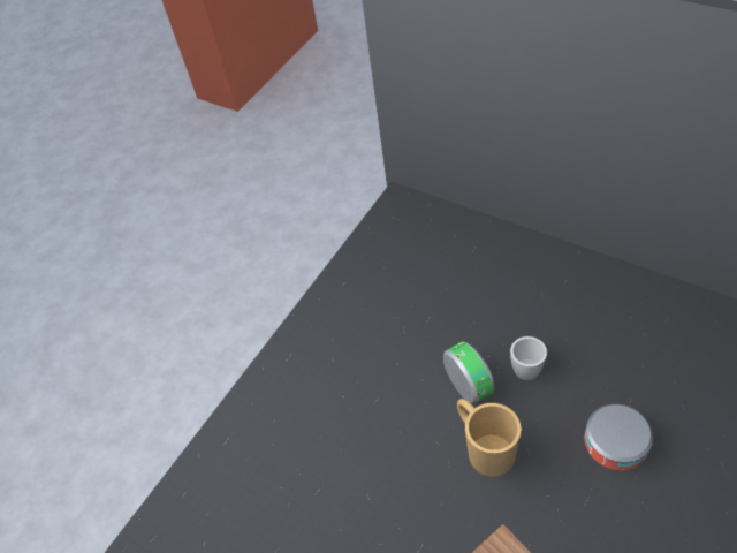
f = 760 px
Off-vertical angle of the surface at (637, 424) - 90 deg
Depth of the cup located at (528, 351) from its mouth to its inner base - 47 mm
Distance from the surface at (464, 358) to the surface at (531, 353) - 130 mm
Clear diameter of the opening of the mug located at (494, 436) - 63 mm
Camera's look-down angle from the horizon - 51 deg
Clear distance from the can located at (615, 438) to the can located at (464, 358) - 132 mm
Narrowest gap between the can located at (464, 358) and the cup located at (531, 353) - 46 mm
